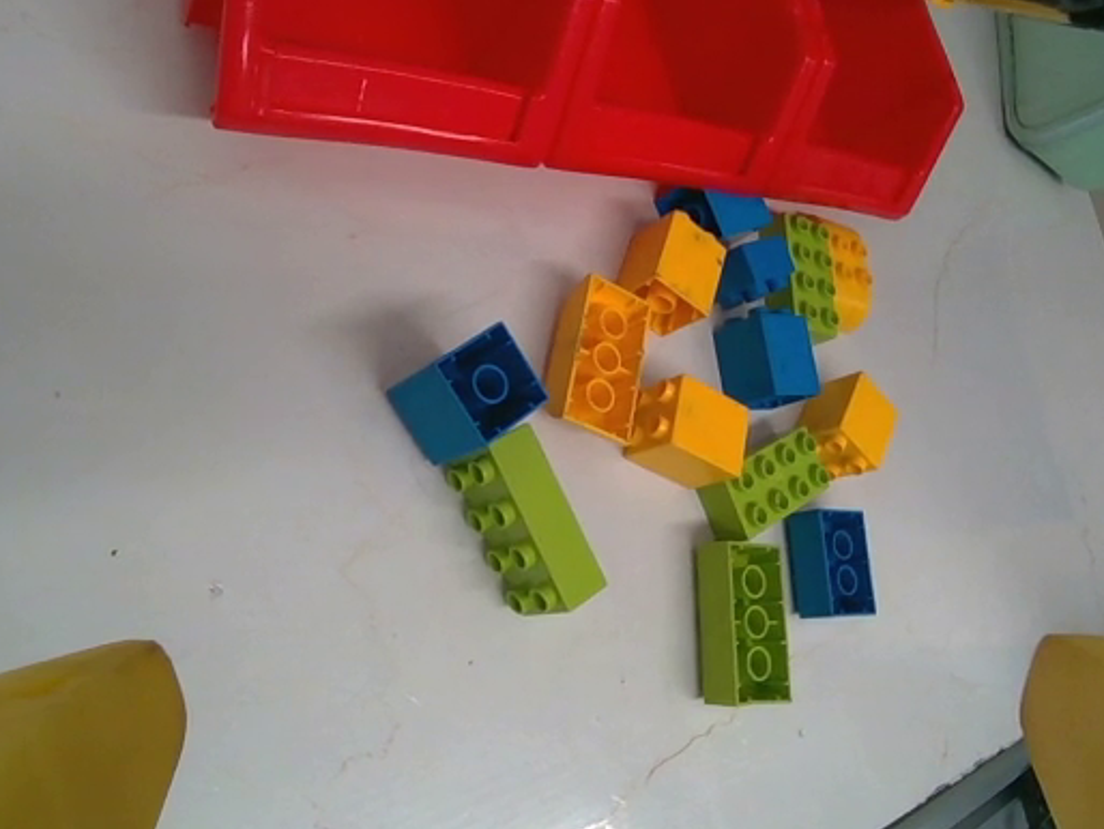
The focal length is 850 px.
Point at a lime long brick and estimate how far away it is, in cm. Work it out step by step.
Position in the image: (520, 510)
Edges: (486, 450), (566, 609)
Apparent size = sqrt((566 - 486)**2 + (609 - 450)**2) = 178 px
Actual size ~ 6.0 cm
Distance from the camera = focal length * actual size / apparent size = 850 * 6.0 / 178 = 28.7 cm
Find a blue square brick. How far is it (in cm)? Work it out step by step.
Position in the image: (767, 368)
Edges: (720, 365), (813, 349)
Apparent size = sqrt((813 - 720)**2 + (365 - 349)**2) = 94 px
Actual size ~ 4.4 cm
Distance from the camera = focal length * actual size / apparent size = 850 * 4.4 / 94 = 39.8 cm
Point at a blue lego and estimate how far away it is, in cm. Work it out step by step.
Position in the image: (482, 389)
Edges: (411, 433), (527, 362)
Apparent size = sqrt((527 - 411)**2 + (433 - 362)**2) = 136 px
Actual size ~ 4.7 cm
Distance from the camera = focal length * actual size / apparent size = 850 * 4.7 / 136 = 29.4 cm
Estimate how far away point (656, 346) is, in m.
0.378
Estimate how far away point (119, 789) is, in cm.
8.4
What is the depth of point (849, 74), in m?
0.476
